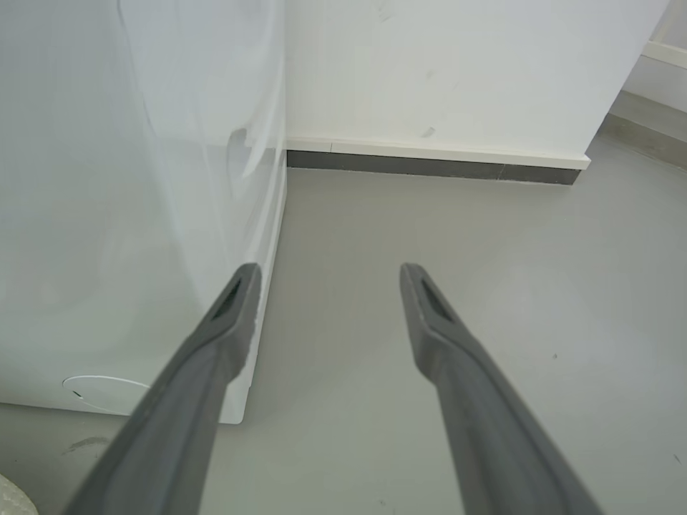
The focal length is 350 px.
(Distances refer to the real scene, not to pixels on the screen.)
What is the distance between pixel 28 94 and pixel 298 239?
0.542 meters

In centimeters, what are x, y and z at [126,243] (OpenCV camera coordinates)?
(-11.9, -0.8, 18.6)

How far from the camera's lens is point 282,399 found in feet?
1.493

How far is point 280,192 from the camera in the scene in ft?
2.106

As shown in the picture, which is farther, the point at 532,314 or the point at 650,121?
the point at 650,121

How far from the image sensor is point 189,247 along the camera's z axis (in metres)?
0.198

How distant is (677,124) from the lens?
1065mm

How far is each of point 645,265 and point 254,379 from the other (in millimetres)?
749

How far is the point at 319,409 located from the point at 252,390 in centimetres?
9.1

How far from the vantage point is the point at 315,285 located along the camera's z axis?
59.5 centimetres

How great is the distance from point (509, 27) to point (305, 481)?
77.5cm

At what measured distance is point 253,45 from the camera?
0.353 metres

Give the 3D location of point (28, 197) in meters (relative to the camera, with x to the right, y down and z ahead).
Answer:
(-0.155, -0.030, 0.162)

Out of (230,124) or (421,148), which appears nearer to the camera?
(230,124)

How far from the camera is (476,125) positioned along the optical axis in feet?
2.478

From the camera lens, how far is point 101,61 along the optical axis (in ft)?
0.395

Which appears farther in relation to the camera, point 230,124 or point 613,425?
point 613,425
